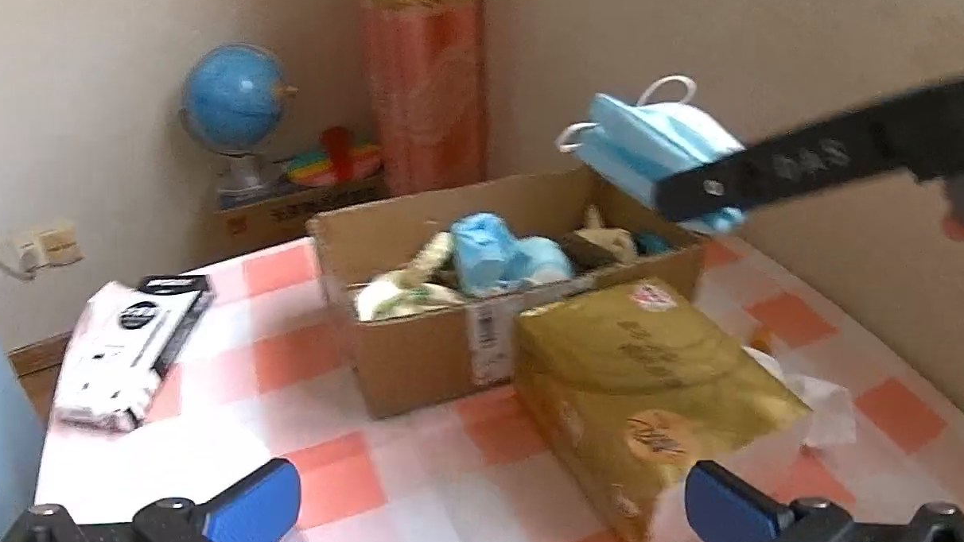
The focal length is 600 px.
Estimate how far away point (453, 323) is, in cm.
31.1
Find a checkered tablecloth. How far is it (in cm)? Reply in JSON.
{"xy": [421, 523], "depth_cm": 27.9}
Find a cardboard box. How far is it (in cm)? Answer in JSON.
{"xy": [421, 348], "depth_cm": 31.2}
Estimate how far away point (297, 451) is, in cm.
31.8
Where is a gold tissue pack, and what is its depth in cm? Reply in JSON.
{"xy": [643, 388], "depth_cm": 26.3}
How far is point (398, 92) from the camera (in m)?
0.878
